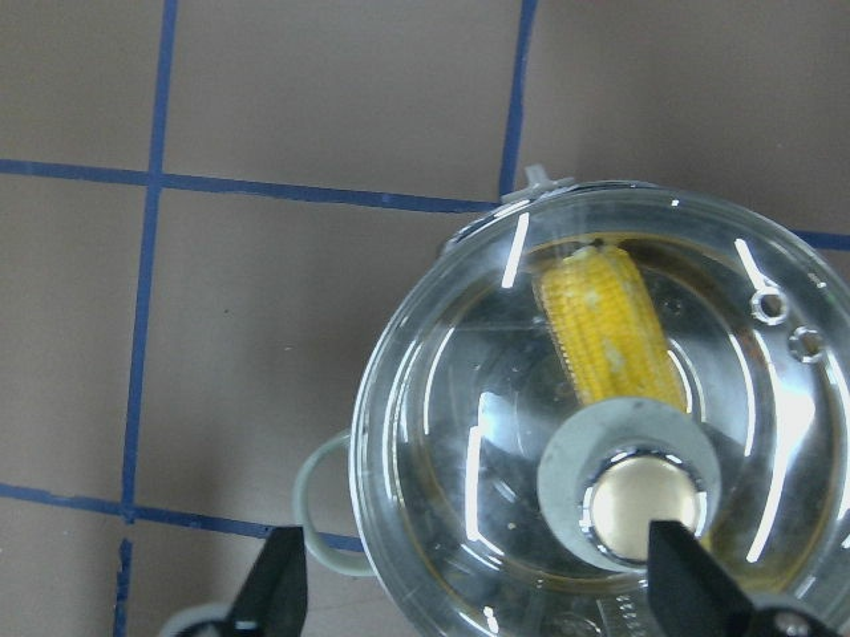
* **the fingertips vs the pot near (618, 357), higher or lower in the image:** lower
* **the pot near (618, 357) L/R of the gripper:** right
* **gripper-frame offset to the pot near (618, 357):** 3.2 inches to the right, 0.9 inches up and 5.9 inches forward
